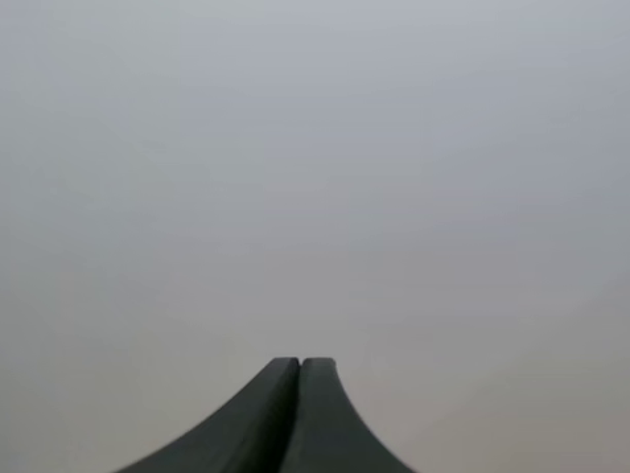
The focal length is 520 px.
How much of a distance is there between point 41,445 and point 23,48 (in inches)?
14.81

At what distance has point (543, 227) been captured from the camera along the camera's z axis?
1.356ft

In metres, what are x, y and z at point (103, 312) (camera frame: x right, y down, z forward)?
(-0.190, 0.069, 0.479)

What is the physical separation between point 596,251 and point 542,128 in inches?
4.56

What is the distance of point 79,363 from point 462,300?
0.360 m

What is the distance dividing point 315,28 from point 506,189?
19.7 cm

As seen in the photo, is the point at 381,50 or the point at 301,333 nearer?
the point at 381,50

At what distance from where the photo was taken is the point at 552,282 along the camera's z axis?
425 millimetres

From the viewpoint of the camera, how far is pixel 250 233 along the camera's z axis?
44.0 cm

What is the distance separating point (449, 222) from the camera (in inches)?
16.57

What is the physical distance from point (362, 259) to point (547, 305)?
0.167 m

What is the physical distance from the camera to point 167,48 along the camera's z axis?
409mm

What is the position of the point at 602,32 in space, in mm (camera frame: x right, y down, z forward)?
(217, -154, 371)

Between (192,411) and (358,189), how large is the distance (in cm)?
27.0

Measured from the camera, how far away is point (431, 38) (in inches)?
15.22

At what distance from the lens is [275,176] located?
42.5 cm

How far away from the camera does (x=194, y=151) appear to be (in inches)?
16.73

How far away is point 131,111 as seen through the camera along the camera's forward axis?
1.385ft

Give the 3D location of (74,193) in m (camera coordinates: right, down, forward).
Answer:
(-0.200, -0.036, 0.446)

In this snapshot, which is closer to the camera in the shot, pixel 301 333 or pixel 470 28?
pixel 470 28
